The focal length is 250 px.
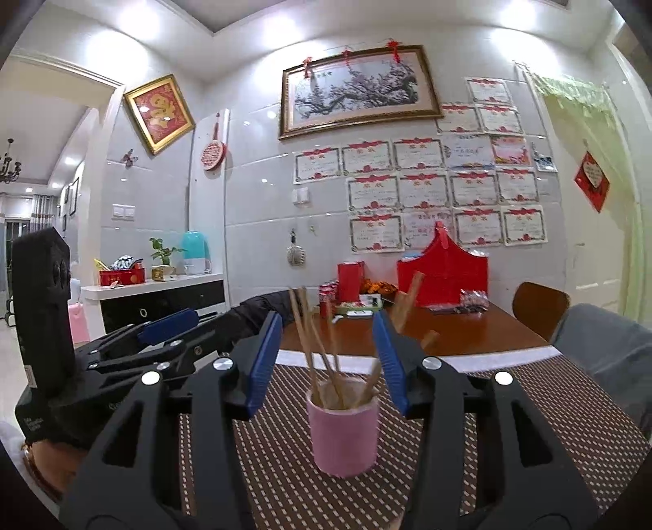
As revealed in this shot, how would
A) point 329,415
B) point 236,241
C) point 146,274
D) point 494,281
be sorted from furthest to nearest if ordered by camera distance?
point 236,241
point 146,274
point 494,281
point 329,415

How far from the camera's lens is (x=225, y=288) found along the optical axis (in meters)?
1.571

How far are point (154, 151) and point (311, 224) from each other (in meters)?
1.198

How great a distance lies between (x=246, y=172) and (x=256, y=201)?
0.224 meters

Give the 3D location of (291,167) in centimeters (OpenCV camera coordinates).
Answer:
(-21.1, -49.7, 142.8)

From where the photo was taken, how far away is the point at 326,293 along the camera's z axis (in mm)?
1014

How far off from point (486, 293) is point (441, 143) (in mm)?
796

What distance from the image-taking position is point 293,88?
1409 mm

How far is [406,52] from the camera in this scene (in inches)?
45.91

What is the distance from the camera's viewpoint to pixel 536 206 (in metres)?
0.993

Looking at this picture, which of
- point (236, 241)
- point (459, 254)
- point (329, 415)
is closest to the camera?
point (329, 415)

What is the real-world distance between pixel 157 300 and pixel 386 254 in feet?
3.950

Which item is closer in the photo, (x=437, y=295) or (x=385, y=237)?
(x=437, y=295)

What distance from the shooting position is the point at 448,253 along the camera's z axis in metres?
0.971

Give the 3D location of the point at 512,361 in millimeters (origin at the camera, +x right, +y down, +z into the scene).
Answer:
(409, 242, 404)

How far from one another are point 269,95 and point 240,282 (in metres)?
1.297

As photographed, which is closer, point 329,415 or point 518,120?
point 329,415

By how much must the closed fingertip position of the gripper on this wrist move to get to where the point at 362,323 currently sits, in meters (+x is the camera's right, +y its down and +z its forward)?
(0.129, 0.223, 0.762)

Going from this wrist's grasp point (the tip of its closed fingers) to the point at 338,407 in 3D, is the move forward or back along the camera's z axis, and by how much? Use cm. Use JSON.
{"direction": "forward", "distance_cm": 12.8}

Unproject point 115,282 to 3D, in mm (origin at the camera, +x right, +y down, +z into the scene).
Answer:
(-982, 143, 859)

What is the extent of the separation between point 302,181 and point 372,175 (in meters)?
0.399

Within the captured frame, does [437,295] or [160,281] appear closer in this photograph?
[437,295]

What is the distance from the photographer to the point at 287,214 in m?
1.439

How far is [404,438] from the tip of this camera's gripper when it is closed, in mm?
285

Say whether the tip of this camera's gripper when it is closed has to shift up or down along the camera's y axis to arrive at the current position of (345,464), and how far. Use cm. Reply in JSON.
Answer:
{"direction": "down", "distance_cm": 20.7}

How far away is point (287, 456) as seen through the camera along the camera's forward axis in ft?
0.815

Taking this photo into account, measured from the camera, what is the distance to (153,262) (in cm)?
131.4
